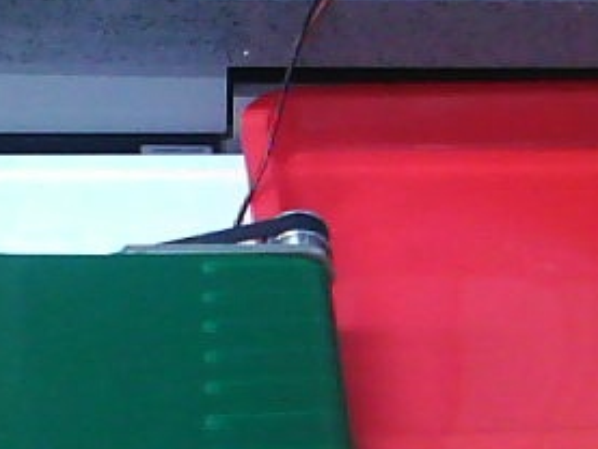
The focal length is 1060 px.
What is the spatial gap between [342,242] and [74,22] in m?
0.164

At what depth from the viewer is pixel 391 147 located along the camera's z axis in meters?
0.571

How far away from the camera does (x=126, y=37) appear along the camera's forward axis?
50.9 centimetres

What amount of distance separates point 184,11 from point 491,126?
176mm

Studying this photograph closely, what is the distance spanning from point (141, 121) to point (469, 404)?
23.8cm

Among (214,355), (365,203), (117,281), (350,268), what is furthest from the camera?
(365,203)

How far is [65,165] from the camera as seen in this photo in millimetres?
548

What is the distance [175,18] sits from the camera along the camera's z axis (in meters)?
0.506

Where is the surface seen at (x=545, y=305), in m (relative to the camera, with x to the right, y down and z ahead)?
(0.110, 0.036, 0.484)

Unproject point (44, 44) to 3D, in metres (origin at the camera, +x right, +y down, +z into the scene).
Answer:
(-0.122, -0.087, 0.508)

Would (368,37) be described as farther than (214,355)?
Yes

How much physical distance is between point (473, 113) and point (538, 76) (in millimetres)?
39

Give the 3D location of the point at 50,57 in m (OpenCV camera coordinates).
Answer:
(-0.120, -0.081, 0.512)

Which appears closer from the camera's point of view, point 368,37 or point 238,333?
point 238,333

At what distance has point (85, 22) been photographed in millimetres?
503

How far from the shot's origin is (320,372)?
35.0 cm

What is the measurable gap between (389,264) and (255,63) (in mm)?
119

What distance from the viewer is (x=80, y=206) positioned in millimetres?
522

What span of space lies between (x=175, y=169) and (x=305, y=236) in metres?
0.164

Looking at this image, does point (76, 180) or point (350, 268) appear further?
point (76, 180)

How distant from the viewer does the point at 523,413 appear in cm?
43.1

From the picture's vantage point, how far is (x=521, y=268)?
1.649 feet

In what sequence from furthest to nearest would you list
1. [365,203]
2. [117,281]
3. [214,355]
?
[365,203]
[117,281]
[214,355]
